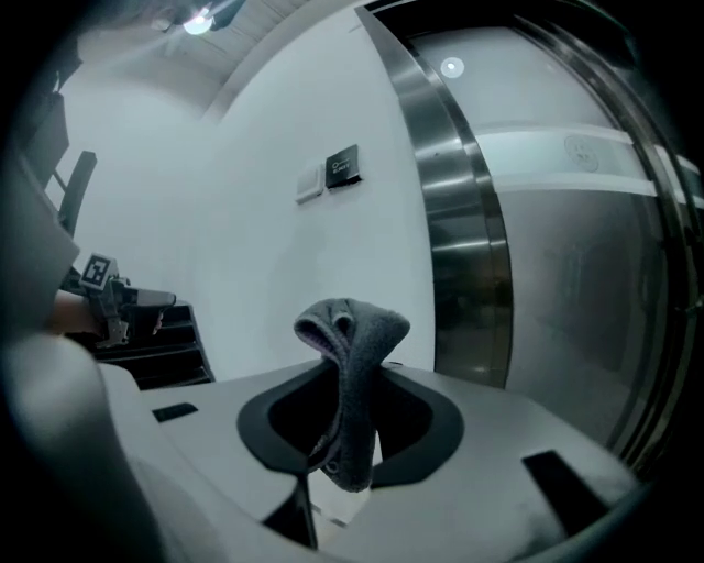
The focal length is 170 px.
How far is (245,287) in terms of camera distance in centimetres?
52.3

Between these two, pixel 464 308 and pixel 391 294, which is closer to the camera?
pixel 464 308

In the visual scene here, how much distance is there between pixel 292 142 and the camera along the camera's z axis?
44.3 centimetres

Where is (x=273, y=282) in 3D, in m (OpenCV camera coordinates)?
(-0.220, 0.021, 0.433)

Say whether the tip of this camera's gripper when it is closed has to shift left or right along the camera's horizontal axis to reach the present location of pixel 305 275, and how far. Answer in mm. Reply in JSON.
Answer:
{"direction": "left", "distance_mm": 100}

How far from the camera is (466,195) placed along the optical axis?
179mm

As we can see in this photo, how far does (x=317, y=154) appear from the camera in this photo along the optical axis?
14.73 inches

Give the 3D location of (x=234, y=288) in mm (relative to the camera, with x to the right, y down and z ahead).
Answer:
(-465, 56, 569)

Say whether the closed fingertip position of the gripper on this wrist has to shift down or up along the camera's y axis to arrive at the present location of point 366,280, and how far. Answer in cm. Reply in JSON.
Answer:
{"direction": "up", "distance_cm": 4.2}

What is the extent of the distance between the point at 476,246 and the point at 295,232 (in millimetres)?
376

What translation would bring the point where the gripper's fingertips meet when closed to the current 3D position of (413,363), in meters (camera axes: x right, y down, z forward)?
(0.103, 0.088, 0.127)

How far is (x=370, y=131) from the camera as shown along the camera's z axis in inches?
11.67

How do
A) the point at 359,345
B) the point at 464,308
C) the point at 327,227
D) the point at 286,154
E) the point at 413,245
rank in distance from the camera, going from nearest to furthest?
1. the point at 359,345
2. the point at 464,308
3. the point at 413,245
4. the point at 327,227
5. the point at 286,154

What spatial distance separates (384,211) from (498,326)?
0.244 m

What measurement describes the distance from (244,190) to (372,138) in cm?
56.8

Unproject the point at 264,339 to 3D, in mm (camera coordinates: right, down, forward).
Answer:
(-270, 200, 452)

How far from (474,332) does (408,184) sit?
0.817ft

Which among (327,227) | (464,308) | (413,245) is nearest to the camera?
(464,308)

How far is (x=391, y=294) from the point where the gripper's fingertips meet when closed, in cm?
17.2

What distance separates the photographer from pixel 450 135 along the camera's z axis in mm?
184

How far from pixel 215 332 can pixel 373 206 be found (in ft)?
3.331

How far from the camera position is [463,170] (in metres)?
0.179

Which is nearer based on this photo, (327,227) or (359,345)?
(359,345)

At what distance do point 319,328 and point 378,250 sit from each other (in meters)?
0.208

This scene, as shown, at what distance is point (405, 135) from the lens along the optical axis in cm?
25.6

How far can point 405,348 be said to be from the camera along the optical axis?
0.798 feet
